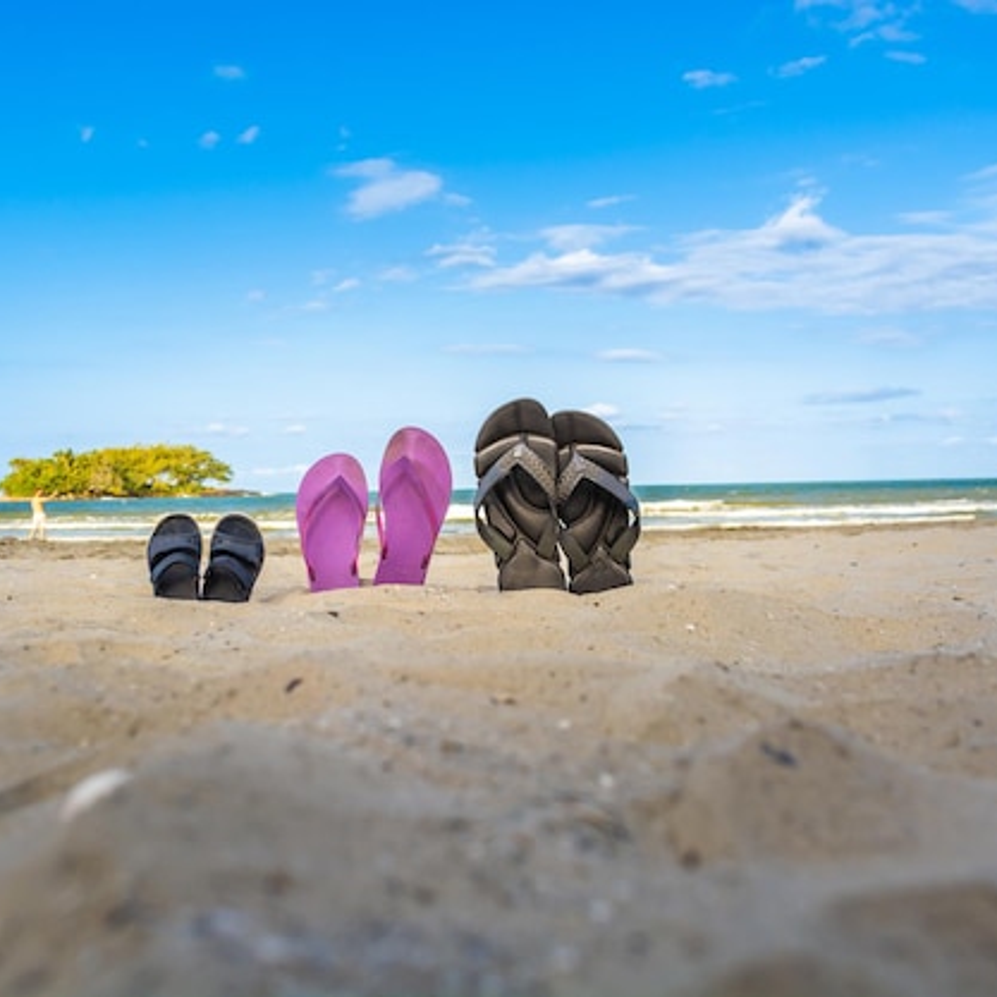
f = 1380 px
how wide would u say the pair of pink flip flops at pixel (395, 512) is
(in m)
Somewhere near 0.223 m.
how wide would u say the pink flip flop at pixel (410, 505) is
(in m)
Somewhere near 0.096 m.
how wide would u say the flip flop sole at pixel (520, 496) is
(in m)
Somewhere near 0.100 m.
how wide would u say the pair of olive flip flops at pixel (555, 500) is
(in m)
Somewhere near 0.208 m.
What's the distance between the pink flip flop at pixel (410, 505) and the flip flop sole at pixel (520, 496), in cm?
Approximately 20.9 cm.
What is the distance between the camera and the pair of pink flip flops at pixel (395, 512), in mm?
The pair of pink flip flops at pixel (395, 512) sits about 1969 mm away.
